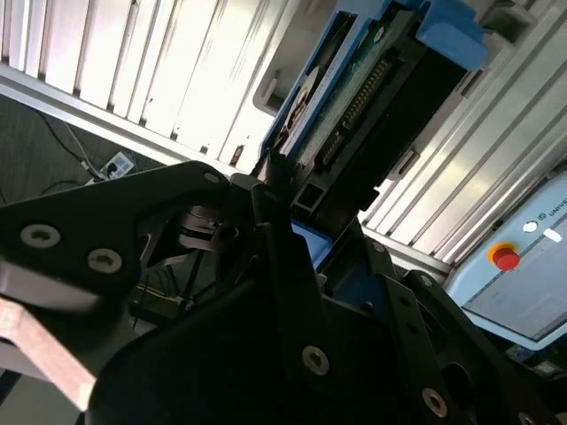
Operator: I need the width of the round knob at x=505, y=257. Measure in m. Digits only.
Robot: 0.031
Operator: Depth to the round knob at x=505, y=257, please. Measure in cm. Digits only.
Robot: 45.3
